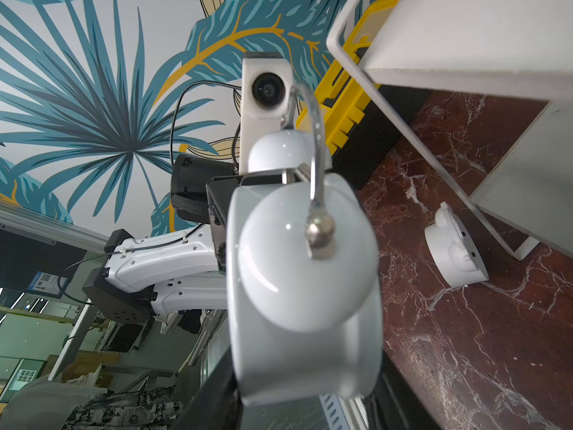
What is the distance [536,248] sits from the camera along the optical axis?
28.7 cm

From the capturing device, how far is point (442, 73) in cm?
8.9

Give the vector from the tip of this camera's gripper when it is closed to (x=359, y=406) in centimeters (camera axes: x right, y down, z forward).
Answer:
(11.3, 24.2, 29.6)

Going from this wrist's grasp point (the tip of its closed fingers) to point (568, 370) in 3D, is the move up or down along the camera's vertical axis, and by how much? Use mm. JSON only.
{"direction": "down", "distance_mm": 101}

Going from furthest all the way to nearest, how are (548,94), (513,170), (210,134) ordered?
(210,134) > (513,170) > (548,94)

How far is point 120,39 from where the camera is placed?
1.589 ft

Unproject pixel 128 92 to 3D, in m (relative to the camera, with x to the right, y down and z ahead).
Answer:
(-0.329, -0.240, 0.526)

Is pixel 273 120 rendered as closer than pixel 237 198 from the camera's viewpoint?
No

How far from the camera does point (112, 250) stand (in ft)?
1.243

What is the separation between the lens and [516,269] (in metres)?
0.295

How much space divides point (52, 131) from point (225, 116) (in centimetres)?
34.4

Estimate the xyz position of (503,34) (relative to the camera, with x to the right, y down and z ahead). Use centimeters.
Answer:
(7.0, -5.4, 7.2)

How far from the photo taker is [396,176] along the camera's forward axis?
0.509m

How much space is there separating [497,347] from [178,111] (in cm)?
69.0

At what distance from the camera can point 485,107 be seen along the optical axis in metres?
0.406

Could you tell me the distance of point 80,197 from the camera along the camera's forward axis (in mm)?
604

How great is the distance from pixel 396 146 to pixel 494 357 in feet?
1.335

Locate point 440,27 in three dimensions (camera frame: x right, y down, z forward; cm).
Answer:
(6.5, -7.3, 9.6)

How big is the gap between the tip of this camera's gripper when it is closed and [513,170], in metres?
0.236

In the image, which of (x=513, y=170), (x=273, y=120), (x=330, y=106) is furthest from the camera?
(x=330, y=106)

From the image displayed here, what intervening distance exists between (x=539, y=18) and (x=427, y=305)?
15.12 inches

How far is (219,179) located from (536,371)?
381mm

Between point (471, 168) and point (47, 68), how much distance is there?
787 mm

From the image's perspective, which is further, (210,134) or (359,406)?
(210,134)

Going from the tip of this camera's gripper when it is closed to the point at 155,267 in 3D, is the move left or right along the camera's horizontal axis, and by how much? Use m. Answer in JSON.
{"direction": "left", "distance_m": 0.187}

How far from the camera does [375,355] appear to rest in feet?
0.230

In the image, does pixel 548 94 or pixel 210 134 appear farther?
pixel 210 134
